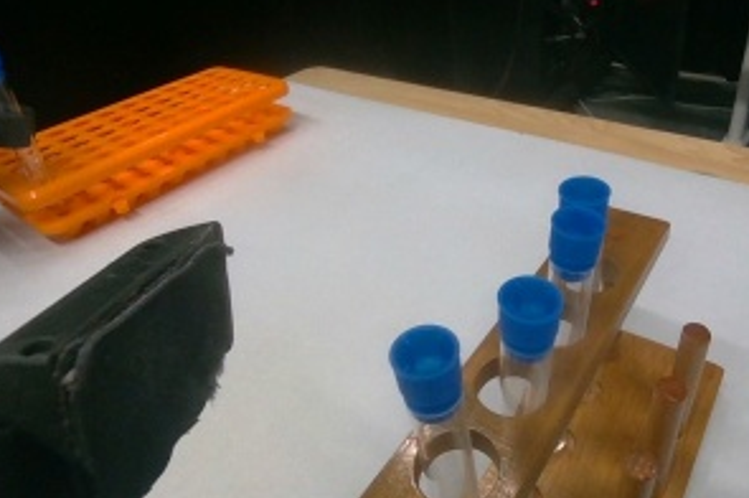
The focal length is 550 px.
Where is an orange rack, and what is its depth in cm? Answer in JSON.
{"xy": [138, 146], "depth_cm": 43.6}
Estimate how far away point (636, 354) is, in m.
0.256
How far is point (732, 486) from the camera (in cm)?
21.6
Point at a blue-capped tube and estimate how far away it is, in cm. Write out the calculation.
Position in the image: (529, 296)
Edge pixels: (501, 345), (552, 345)
Size in the image = 552 - 501 = 51 px
True size ≈ 1.3 cm
Depth = focal length × true size / size in the image = 550 × 1.3 / 51 = 14.0 cm
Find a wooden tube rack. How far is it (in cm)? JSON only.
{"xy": [623, 364], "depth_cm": 25.3}
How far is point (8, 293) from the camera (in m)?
0.367
